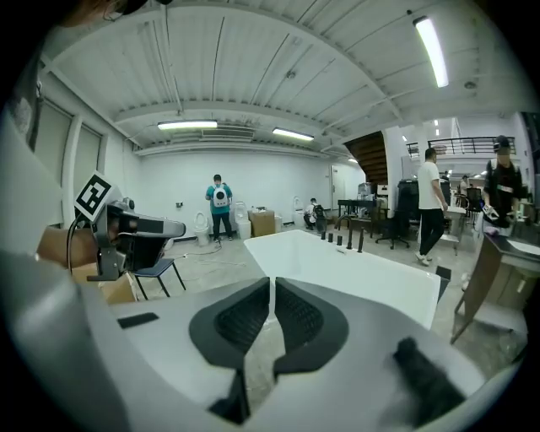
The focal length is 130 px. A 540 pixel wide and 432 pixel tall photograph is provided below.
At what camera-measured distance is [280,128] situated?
2.607 meters

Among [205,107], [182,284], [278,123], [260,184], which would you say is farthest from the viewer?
[260,184]

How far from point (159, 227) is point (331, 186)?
6.011 meters

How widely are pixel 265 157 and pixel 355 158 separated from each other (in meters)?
3.282

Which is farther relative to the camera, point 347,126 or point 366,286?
point 347,126

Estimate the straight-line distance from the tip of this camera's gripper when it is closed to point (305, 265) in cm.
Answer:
147.7

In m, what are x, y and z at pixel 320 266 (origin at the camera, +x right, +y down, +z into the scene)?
(0.480, 0.515, 1.220)

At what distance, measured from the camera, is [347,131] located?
3071 mm

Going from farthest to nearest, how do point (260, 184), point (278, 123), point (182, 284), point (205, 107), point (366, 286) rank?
1. point (260, 184)
2. point (278, 123)
3. point (205, 107)
4. point (182, 284)
5. point (366, 286)

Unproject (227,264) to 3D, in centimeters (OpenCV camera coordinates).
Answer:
(-77.8, 82.0, 201.6)

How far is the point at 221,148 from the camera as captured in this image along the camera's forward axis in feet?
11.066

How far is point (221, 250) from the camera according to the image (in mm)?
2605

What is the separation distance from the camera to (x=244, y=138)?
121.16 inches

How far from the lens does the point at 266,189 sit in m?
4.115

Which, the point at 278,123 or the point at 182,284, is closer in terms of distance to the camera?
the point at 182,284

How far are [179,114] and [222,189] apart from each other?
1.758 metres

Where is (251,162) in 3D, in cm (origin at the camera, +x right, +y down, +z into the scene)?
(-68.0, -169.7, 382.3)

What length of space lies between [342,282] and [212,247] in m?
2.673

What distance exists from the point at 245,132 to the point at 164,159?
2.403m

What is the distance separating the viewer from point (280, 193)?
14.313ft

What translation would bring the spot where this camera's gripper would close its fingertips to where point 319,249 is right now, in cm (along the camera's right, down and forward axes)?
(47.5, 28.6, 113.2)

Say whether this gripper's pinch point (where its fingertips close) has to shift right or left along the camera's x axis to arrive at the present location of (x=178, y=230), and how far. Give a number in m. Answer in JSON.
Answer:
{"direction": "left", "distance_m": 0.153}

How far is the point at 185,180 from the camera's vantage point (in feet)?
10.050

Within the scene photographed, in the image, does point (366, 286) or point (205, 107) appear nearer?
point (366, 286)

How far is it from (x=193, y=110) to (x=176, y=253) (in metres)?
2.899

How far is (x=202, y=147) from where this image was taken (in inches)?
112.09

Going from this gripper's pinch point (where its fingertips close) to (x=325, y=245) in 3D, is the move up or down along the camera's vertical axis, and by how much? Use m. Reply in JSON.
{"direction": "down", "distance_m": 0.236}
